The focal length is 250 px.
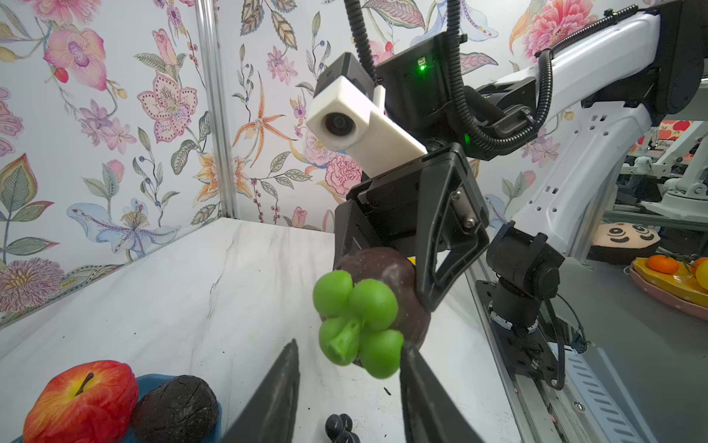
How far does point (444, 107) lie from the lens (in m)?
0.217

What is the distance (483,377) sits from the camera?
1.066 feet

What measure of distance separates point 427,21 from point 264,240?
25.17 inches

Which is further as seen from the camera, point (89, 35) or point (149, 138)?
point (149, 138)

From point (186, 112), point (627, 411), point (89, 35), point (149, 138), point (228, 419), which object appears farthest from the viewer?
point (186, 112)

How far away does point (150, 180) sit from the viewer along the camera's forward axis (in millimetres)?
593

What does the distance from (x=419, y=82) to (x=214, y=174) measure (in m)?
0.764

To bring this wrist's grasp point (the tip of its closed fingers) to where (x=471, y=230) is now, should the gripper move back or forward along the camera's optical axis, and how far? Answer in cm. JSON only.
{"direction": "forward", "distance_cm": 5.8}

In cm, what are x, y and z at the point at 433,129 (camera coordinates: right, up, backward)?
(7.4, 7.2, -22.3)

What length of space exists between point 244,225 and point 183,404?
558 millimetres

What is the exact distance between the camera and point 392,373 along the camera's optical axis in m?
0.104

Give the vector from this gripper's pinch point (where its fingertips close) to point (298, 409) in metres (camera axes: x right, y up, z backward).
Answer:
(-0.059, -0.155, -0.185)

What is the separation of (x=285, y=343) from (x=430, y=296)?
308 millimetres

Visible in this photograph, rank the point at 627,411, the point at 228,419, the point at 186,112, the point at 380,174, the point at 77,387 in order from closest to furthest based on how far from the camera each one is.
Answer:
the point at 380,174, the point at 77,387, the point at 228,419, the point at 627,411, the point at 186,112

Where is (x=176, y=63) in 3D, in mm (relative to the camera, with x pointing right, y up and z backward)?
(-446, 365, -635)

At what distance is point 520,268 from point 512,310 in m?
0.076

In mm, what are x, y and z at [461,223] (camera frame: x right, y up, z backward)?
(68, -4, -153)

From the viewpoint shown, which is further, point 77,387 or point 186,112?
point 186,112

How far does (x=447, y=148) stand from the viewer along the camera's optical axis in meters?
0.162

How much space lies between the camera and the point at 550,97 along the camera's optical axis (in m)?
0.234

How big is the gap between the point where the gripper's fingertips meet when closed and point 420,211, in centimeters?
7.9

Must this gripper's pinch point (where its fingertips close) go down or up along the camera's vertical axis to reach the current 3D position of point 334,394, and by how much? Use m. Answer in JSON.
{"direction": "down", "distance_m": 0.150}

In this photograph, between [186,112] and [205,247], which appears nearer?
[205,247]

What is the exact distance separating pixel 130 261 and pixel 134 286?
0.152m

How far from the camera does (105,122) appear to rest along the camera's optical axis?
1.622 ft

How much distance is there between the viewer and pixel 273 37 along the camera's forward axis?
66.9 centimetres

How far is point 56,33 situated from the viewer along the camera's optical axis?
0.417 m
